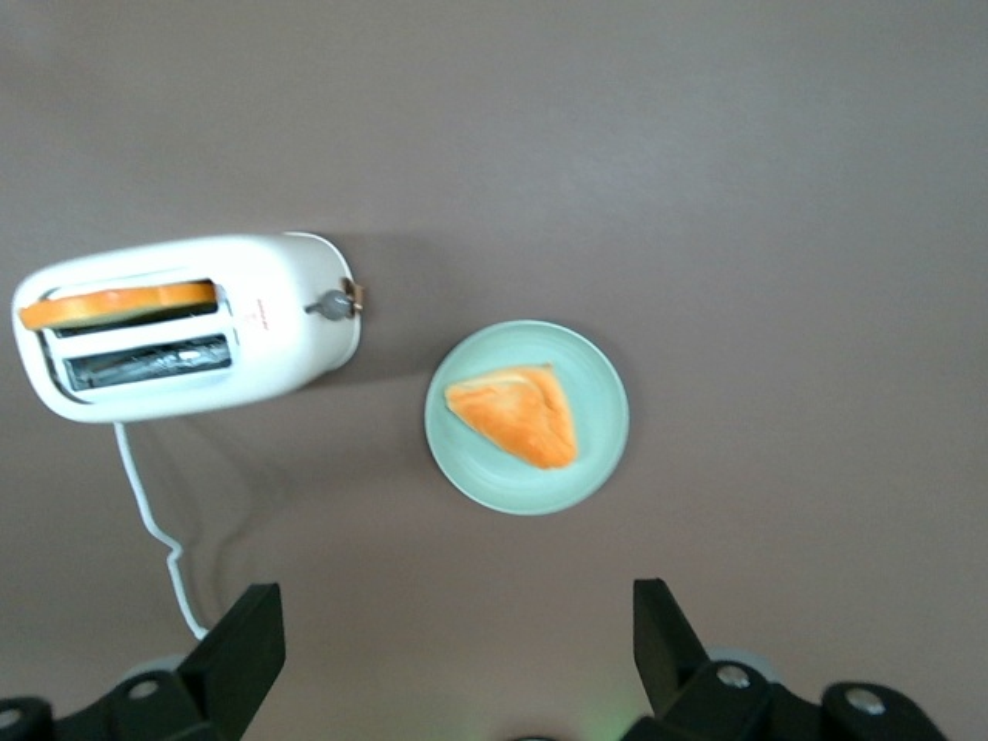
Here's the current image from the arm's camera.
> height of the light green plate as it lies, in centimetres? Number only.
1.7
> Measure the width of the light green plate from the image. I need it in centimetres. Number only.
20.5
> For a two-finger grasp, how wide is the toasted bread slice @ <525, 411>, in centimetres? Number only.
9.6
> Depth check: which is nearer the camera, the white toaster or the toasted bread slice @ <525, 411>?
white toaster
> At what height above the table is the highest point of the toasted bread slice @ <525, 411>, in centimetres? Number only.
4.7
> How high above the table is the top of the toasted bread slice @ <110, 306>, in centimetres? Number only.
21.8
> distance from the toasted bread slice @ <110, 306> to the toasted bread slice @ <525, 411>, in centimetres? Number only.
34.1
